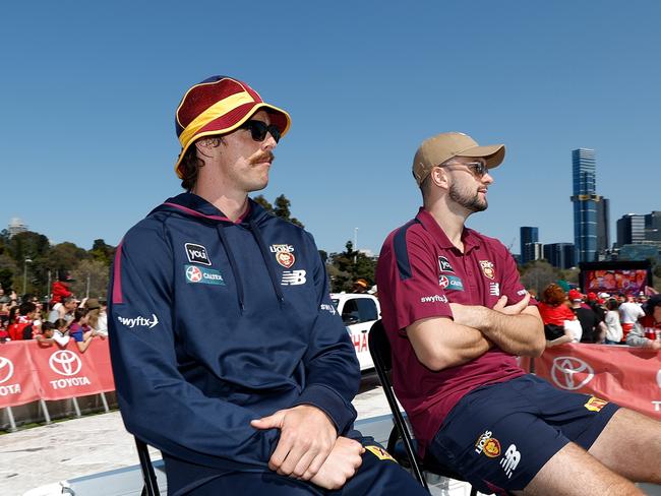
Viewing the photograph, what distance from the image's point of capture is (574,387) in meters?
7.91

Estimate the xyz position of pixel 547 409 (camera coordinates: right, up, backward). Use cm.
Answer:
(89, -66, -247)

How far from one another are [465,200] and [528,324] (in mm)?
691

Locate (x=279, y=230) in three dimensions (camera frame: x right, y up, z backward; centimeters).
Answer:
(-20, 7, -237)

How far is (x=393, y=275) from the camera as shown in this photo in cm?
272

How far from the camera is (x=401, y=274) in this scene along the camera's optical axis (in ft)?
8.75

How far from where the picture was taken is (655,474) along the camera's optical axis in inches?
94.7

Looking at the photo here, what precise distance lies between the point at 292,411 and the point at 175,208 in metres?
0.85

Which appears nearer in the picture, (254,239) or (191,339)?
(191,339)

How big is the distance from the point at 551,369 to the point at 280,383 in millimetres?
6984

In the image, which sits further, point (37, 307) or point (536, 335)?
point (37, 307)

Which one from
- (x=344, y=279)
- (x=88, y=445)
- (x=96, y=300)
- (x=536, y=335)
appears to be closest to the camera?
(x=536, y=335)

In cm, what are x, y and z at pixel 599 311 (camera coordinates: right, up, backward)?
(616, -145, -1382)

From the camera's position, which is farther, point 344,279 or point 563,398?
point 344,279

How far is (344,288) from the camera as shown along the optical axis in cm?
5222

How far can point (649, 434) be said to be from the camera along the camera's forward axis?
7.89 feet

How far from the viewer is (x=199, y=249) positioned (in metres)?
2.08

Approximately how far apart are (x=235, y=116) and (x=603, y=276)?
152 feet

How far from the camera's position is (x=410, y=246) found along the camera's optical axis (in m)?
2.77

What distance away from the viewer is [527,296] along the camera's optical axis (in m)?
3.06

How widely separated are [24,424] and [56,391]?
25.0 inches

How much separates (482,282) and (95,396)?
9.40m

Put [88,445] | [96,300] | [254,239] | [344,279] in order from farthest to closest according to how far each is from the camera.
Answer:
[344,279] → [96,300] → [88,445] → [254,239]
